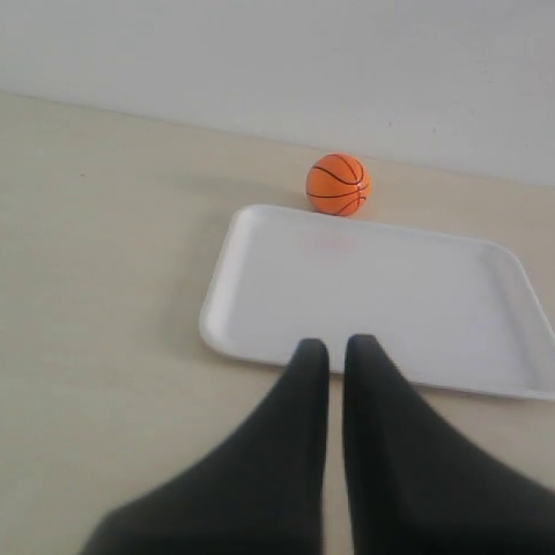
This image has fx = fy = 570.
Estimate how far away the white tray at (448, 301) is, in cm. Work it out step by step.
Real span ≈ 26.5 cm
Edge pixels: (213, 276), (551, 327)
Span in pixels = sqrt((551 - 213)^2 + (327 - 276)^2) = 342 px
Distance from the camera = focal length * real span / span in pixels = 570 * 26.5 / 342 = 44.2 cm
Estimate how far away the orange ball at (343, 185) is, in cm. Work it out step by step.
Real span ≈ 5.8 cm
Edge pixels: (306, 185), (369, 185)
Span in pixels = 369 - 306 = 63 px
Distance from the camera = focal length * real span / span in pixels = 570 * 5.8 / 63 = 52.5 cm
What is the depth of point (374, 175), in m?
0.649
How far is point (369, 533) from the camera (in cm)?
7.7
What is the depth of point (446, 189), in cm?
65.0
